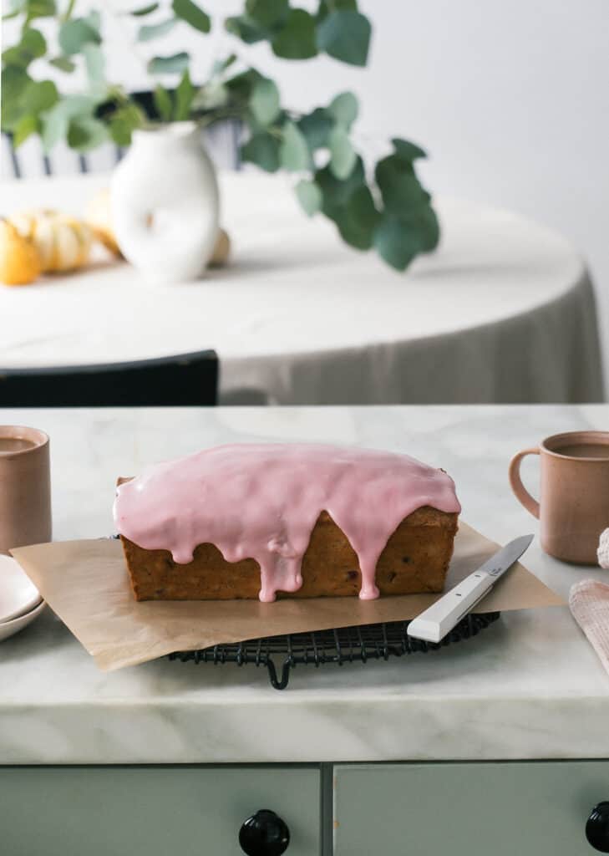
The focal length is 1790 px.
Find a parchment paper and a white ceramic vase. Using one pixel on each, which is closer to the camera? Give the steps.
Parchment paper: pixel (225, 620), depth: about 118.2 cm
White ceramic vase: pixel (167, 204), depth: about 247.1 cm
Depths: 118.2 < 247.1
Closer: parchment paper
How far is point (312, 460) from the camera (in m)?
1.25
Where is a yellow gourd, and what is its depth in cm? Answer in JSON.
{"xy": [56, 238], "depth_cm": 251.9}
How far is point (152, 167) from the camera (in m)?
2.43
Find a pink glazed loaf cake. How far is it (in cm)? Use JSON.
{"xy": [286, 523], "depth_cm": 121.2}
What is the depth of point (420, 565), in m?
1.22
